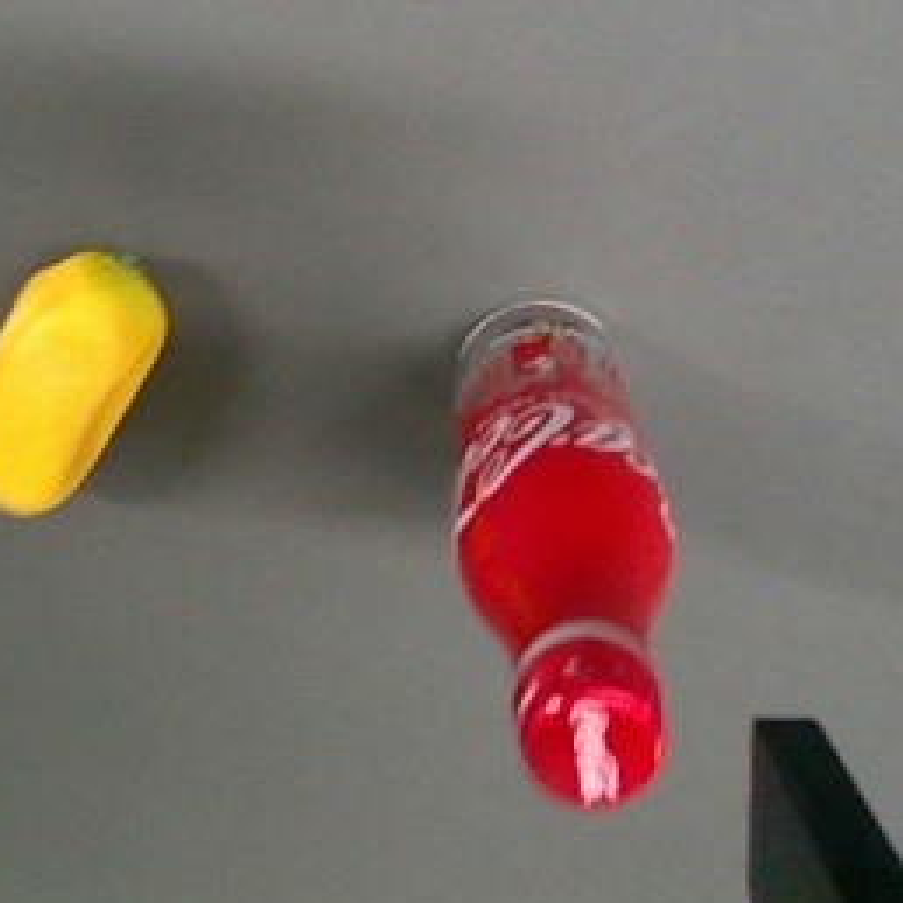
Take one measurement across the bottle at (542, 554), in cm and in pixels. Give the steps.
Actual span ≈ 4.6 cm
Endpoints: (460, 554), (670, 554)
Apparent span = 670 − 460 = 210 px
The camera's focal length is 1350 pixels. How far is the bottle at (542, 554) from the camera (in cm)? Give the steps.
Distance from the camera = focal length × actual span / apparent span = 1350 × 4.6 / 210 = 29.6 cm
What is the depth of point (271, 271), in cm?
40.5
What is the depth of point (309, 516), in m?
0.429
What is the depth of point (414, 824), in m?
0.465
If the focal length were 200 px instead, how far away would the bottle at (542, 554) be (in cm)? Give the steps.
Distance from the camera = focal length × actual span / apparent span = 200 × 4.6 / 210 = 4.4 cm
